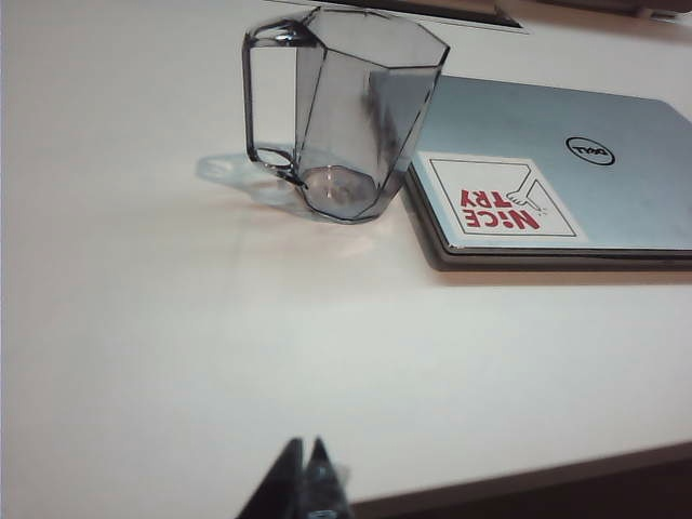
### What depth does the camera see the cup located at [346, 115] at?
approx. 0.251 m

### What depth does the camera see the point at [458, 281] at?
approx. 0.287 m

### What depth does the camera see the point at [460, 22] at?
approx. 0.639 m

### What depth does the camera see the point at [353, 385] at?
approx. 0.224 m

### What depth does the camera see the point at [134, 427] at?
approx. 0.192 m

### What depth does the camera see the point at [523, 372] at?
approx. 0.247 m

